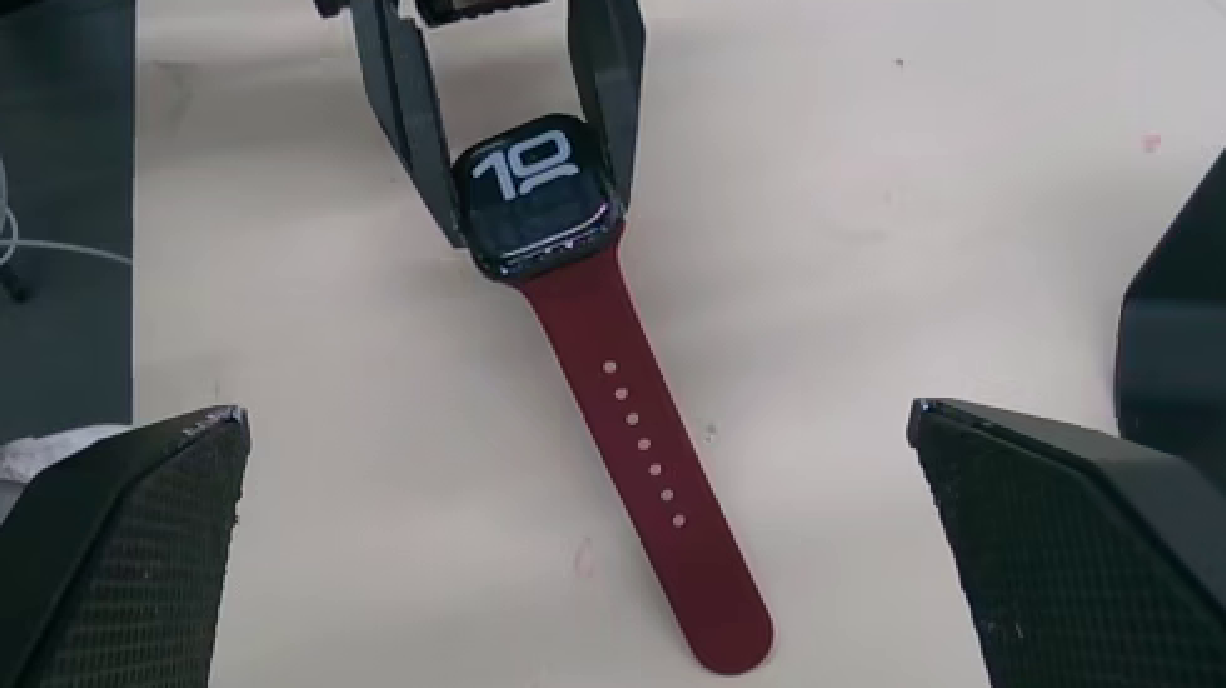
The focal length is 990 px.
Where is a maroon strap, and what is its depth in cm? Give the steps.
Pixel: (584, 306)
Edges: (570, 266), (743, 671)
Span in pixels = √((743 - 570)² + (671 - 266)²) = 440 px
True span ≈ 9.7 cm
Depth = focal length · true span / span in pixels = 990 · 9.7 / 440 = 21.8 cm
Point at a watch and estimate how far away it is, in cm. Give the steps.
Pixel: (539, 201)
Edges: (513, 132), (701, 660)
Span in pixels = √((701 - 513)² + (660 - 132)²) = 560 px
True span ≈ 12.3 cm
Depth = focal length · true span / span in pixels = 990 · 12.3 / 560 = 21.7 cm
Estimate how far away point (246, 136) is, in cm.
34.5
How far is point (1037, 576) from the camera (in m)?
0.08
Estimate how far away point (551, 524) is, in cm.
24.3
